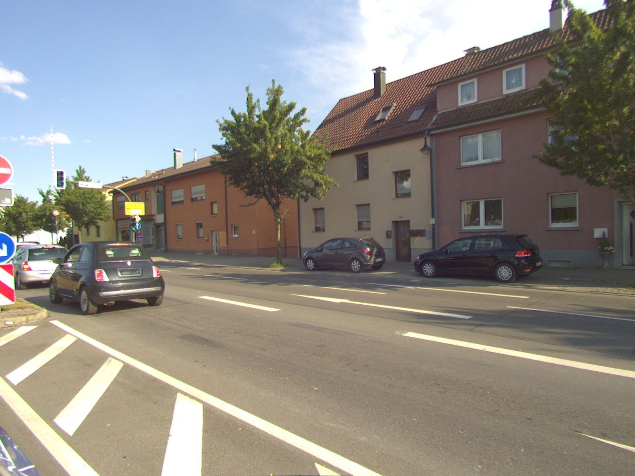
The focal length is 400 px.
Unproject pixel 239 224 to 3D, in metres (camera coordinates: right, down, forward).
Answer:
(-5.85, -1.00, 29.56)

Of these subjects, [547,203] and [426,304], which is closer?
[426,304]

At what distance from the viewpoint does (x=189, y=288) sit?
12457 mm

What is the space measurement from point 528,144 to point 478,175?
2162mm

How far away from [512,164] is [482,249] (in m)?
5.05

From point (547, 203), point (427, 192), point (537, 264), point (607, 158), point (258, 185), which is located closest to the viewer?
point (607, 158)

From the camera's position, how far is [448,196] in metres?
17.9

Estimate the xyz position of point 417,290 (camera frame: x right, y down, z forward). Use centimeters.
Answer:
(286, 145, 1140)

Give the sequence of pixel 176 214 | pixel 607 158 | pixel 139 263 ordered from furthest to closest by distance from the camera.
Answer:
pixel 176 214, pixel 607 158, pixel 139 263

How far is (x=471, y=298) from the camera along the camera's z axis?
9.72 m

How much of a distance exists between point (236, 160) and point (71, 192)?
29058mm

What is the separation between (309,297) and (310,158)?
9.46 metres

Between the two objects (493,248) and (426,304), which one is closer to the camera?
(426,304)

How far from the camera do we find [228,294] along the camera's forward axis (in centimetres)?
1110

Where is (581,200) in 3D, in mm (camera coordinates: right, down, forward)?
(9410, -1316, 14349)

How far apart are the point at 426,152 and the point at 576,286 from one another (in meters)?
8.74

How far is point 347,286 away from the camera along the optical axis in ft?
41.8

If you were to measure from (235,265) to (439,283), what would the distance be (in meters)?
13.2

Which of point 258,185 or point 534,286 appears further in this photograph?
point 258,185

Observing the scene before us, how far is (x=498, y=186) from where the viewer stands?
16332 millimetres

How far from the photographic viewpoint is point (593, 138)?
1066 centimetres

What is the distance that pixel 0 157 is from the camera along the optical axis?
291 inches

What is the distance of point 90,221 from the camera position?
40.7 metres
